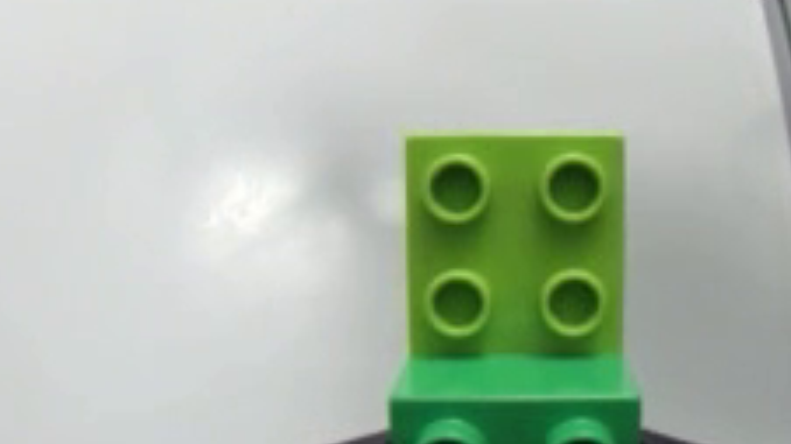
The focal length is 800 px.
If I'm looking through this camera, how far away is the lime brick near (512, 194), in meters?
0.108 m from the camera.

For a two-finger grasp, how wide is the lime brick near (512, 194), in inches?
1.1 in, roughly.

